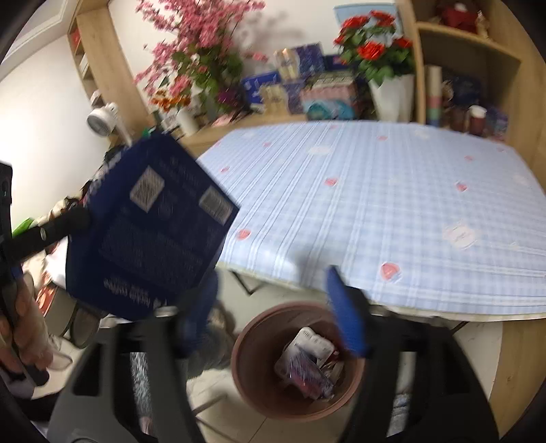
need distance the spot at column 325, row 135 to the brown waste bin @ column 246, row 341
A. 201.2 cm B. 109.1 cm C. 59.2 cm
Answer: C. 59.2 cm
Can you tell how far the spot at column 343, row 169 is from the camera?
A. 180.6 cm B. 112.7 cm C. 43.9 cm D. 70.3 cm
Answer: C. 43.9 cm
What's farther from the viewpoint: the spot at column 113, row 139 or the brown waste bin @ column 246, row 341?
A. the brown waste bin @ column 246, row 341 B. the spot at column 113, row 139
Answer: B. the spot at column 113, row 139
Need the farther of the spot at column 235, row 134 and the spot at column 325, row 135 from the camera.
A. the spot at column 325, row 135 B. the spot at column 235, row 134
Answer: B. the spot at column 235, row 134
